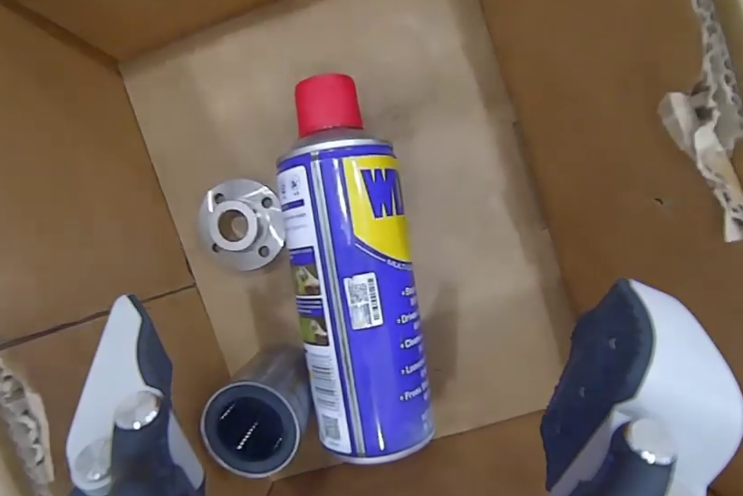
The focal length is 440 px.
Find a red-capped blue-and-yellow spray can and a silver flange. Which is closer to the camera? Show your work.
Red-capped blue-and-yellow spray can: pixel (356, 296), depth ≈ 20.5 cm
Silver flange: pixel (239, 224), depth ≈ 26.6 cm
Compare the depths: 20.5 < 26.6
Closer: red-capped blue-and-yellow spray can
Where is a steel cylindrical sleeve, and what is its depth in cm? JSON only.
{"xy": [256, 423], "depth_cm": 22.5}
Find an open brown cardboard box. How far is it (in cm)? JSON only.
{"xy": [30, 158], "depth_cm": 17.5}
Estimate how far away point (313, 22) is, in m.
0.25
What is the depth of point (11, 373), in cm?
13.8
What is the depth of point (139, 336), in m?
0.10
